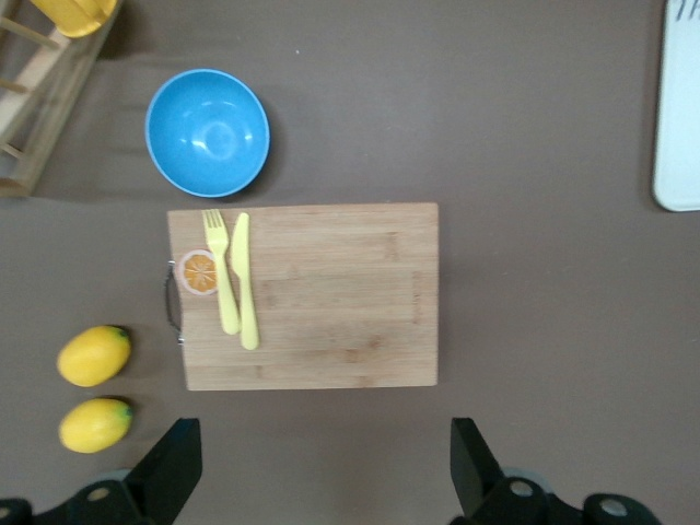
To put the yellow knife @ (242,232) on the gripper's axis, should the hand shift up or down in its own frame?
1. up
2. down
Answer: 1
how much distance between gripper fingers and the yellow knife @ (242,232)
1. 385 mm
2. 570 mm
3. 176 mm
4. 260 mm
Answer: 1
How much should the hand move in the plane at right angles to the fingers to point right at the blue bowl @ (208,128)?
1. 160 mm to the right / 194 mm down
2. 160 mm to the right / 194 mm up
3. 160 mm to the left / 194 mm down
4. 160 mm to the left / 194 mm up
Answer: 4
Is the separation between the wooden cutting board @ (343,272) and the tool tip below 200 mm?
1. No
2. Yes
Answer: 1
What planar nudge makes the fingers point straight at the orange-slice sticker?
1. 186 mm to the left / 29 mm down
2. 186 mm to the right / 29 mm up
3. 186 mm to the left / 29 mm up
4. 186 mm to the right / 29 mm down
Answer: 3
